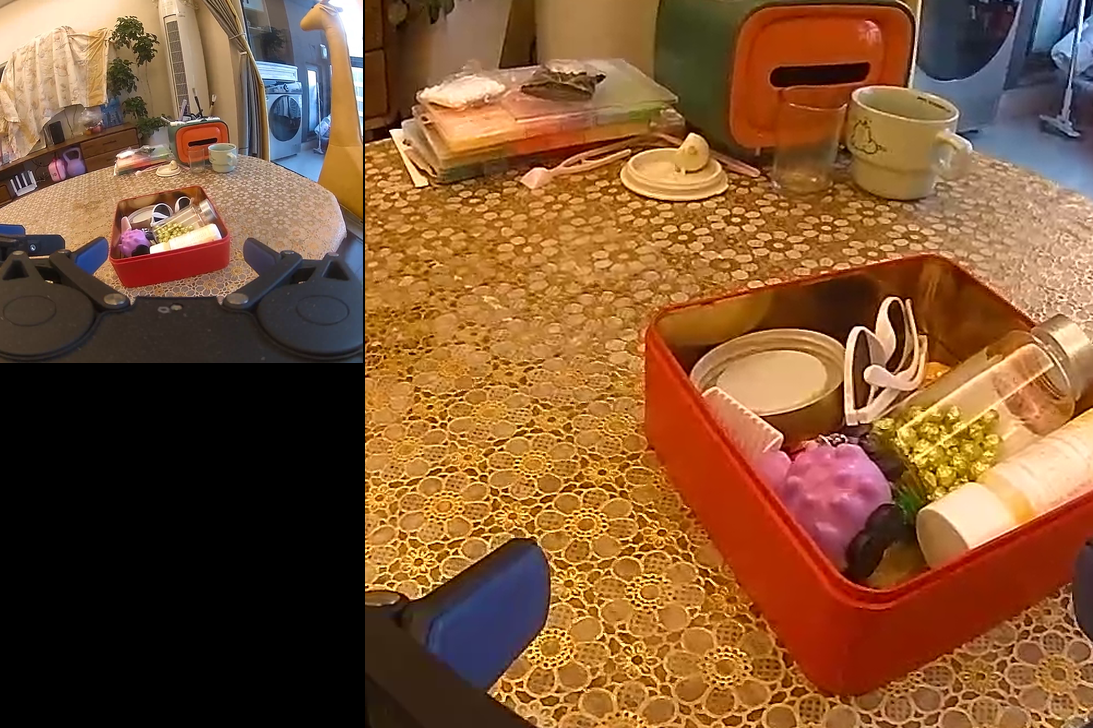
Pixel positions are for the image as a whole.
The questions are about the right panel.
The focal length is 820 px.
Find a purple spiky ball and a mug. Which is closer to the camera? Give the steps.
Purple spiky ball: at (832, 489), depth ≈ 30.5 cm
Mug: at (904, 140), depth ≈ 62.0 cm
Depths: 30.5 < 62.0
Closer to the camera: purple spiky ball
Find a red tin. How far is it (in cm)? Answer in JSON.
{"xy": [886, 604], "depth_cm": 26.2}
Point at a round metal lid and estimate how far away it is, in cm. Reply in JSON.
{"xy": [772, 376], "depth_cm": 38.9}
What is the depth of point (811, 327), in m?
0.434
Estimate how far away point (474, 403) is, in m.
0.398
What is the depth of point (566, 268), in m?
0.516
